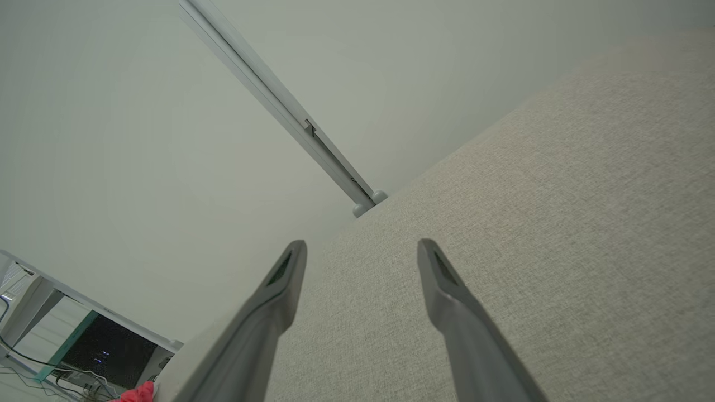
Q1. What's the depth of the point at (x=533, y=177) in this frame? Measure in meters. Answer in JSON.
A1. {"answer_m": 0.258}

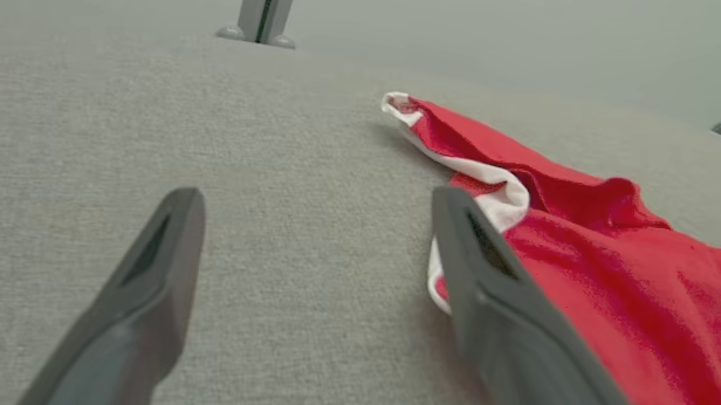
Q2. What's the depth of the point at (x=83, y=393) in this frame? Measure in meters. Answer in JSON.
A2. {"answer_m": 0.065}

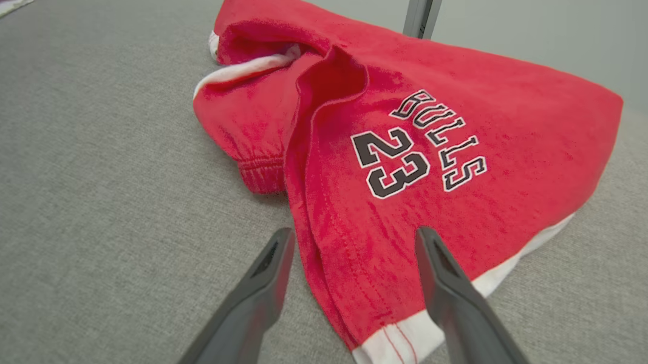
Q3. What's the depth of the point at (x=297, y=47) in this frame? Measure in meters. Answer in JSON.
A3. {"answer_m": 0.222}

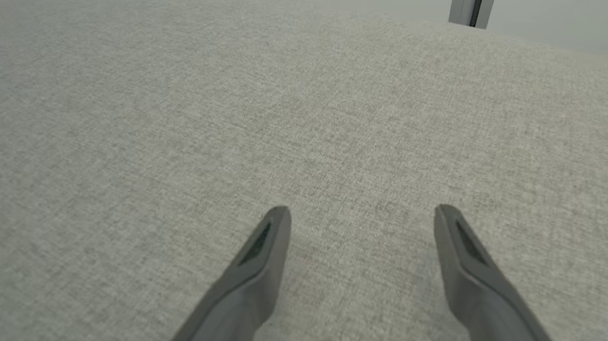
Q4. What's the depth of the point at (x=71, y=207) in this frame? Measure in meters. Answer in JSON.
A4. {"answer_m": 0.132}

